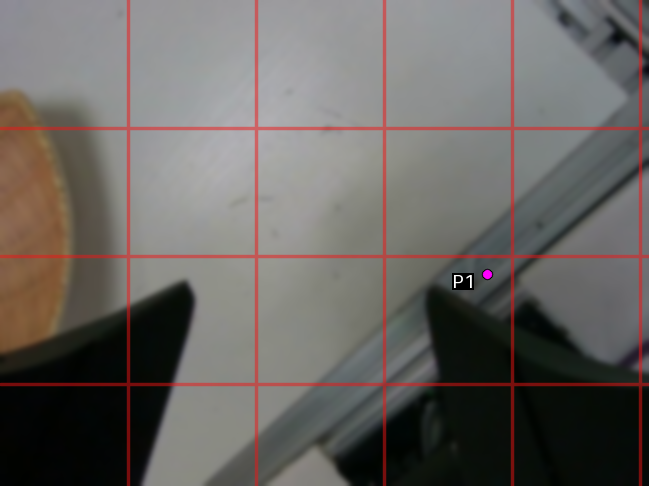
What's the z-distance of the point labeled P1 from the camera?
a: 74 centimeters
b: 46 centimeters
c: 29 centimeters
c
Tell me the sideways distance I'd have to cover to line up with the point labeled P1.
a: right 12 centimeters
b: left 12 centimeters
a
